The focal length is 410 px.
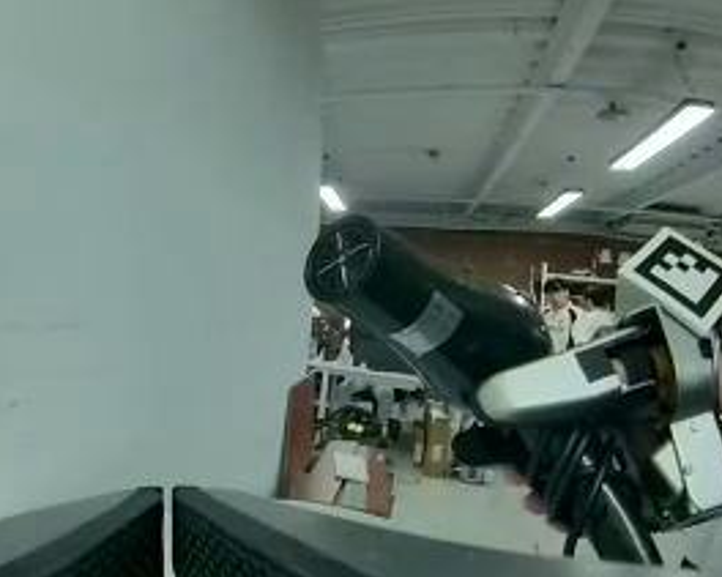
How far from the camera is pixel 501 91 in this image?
2791 millimetres

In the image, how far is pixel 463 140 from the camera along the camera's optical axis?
12.474ft

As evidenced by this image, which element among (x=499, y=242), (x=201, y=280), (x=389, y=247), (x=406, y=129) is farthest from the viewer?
(x=499, y=242)

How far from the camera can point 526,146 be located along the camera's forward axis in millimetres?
3888

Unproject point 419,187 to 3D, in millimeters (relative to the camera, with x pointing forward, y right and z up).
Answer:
(5080, 712, 1161)

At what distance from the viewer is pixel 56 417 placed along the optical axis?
36.8 centimetres

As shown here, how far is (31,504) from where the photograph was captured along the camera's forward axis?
0.325 metres

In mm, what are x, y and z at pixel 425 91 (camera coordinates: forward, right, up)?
(2818, 494, 1293)

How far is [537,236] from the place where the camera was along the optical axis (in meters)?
5.532

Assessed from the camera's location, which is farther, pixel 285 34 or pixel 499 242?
pixel 499 242

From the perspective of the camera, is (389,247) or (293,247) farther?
(293,247)

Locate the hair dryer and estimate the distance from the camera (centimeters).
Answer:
(428, 315), 22.0 centimeters

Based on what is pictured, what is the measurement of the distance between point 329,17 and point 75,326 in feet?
7.326

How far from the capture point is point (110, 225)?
451 mm

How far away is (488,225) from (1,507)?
5.414 metres

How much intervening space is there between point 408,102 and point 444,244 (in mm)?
2447

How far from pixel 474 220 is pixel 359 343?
2521mm

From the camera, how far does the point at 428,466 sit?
3.279 m
